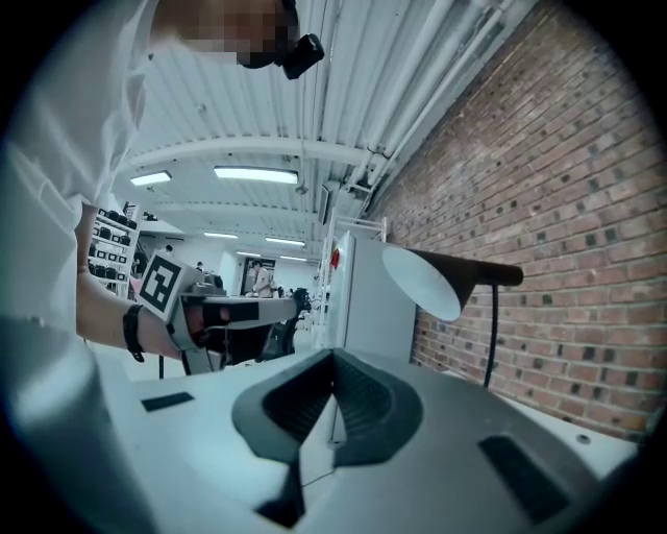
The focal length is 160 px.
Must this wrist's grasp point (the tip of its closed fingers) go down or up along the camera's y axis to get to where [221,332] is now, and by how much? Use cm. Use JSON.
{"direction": "down", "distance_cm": 2.6}

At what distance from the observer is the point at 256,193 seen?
110.78 inches

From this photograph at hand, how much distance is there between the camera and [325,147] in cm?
162.0

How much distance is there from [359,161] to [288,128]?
941 millimetres

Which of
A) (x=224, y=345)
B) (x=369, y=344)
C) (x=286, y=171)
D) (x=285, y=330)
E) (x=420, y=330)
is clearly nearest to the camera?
(x=224, y=345)

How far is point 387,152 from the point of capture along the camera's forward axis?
1.295m

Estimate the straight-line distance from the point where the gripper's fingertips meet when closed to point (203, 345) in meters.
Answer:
0.147

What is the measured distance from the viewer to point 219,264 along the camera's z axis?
4261 millimetres

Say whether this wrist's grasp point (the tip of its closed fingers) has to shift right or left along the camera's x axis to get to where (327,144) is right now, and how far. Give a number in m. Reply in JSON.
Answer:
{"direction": "left", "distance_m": 0.067}

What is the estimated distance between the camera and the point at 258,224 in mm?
3920

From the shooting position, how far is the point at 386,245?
40.31 inches

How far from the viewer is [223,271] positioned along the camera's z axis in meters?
4.307

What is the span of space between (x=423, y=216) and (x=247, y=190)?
3.115 metres

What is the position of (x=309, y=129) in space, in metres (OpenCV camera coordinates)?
(-0.289, -1.613, 1.469)

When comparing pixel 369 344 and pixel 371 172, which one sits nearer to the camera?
pixel 369 344

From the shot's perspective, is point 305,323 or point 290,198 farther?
point 305,323

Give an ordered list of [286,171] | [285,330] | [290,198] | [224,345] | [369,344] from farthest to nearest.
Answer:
[290,198]
[286,171]
[285,330]
[369,344]
[224,345]

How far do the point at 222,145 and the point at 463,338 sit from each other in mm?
2972

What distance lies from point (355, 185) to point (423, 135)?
1.007 metres

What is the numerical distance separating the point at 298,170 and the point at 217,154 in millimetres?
1308

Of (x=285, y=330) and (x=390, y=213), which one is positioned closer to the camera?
(x=285, y=330)

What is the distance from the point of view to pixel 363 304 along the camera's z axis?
94.5cm

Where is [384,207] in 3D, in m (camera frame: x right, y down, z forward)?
(0.656, -0.804, 1.927)

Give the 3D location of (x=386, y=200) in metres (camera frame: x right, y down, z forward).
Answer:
(0.674, -0.874, 1.882)

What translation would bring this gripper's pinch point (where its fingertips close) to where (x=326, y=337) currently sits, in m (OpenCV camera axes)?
(-0.053, 0.528, 1.155)

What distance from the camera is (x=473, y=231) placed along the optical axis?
0.672 meters

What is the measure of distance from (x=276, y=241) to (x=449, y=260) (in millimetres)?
4281
